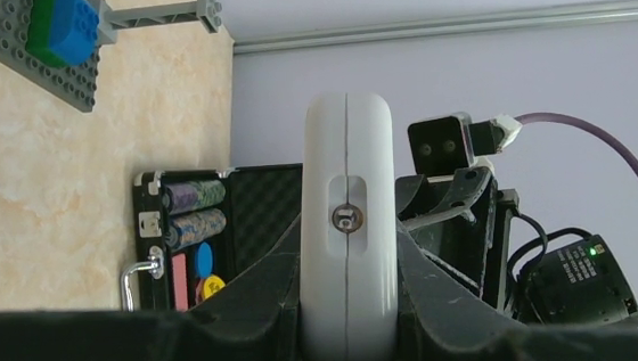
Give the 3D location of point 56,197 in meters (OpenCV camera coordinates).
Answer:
(-0.235, 0.015, 0.454)

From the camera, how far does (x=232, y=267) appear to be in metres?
0.792

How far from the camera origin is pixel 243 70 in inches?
41.52

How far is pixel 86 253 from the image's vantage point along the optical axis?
49.2cm

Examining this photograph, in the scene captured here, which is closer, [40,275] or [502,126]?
[502,126]

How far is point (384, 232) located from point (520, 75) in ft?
3.172

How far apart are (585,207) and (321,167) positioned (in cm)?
91.3

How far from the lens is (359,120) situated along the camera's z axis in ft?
0.319

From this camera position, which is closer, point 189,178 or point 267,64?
point 189,178

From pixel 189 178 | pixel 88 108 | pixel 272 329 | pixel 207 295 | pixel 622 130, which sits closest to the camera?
pixel 272 329

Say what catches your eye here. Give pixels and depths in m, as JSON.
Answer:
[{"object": "remote", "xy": [348, 152], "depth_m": 0.096}, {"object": "grey studded plate", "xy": [0, 24], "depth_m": 0.387}]

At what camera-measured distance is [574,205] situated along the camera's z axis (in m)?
0.871

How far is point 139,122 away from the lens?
609 millimetres

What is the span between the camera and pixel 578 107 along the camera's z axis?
913 millimetres

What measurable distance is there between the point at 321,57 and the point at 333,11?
0.346 ft

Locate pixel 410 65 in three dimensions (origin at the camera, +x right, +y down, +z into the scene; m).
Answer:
(0.189, -0.237, 0.995)

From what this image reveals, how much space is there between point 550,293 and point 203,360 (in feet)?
1.027

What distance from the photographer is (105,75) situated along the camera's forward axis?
54.1cm
